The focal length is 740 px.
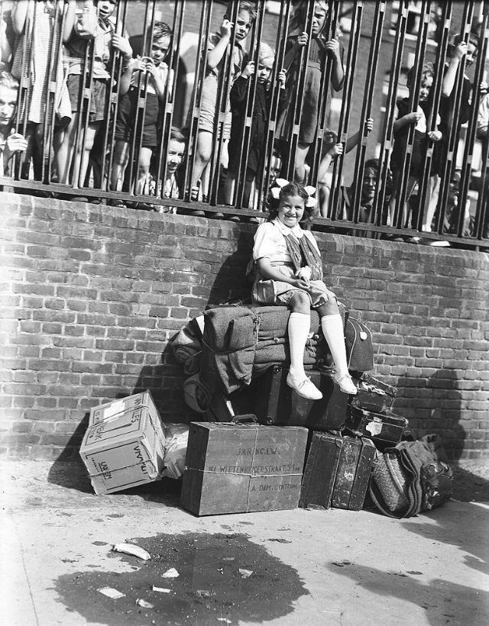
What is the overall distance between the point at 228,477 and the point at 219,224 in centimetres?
224

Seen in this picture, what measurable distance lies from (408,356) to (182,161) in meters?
2.75

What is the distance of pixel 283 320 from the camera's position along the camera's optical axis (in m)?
5.48

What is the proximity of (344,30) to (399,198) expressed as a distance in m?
12.8

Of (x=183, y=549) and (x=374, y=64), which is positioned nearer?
(x=183, y=549)

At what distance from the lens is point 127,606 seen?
3.48m

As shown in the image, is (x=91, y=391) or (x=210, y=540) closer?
(x=210, y=540)

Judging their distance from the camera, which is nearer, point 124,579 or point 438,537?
point 124,579

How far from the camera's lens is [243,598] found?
372cm

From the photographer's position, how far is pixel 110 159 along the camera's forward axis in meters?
6.02

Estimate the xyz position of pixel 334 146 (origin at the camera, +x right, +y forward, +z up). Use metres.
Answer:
(0.83, 6.81, 1.53)

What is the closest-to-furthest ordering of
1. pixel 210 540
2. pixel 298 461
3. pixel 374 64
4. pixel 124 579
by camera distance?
pixel 124 579
pixel 210 540
pixel 298 461
pixel 374 64

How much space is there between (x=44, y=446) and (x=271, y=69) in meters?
3.86

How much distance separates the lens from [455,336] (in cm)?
709

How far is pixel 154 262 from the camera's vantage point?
5.96 m

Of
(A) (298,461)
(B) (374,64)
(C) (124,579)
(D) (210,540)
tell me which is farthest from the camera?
(B) (374,64)

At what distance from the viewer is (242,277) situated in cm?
630

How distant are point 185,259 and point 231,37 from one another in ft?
6.60

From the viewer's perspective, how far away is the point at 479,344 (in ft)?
23.6

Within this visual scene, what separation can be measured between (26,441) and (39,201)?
1.84m

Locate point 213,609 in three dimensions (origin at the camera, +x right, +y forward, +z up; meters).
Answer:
(-0.15, 3.57, -1.44)

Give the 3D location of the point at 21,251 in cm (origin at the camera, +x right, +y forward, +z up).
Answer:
(-168, 554, 46)

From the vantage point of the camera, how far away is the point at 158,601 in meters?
3.58
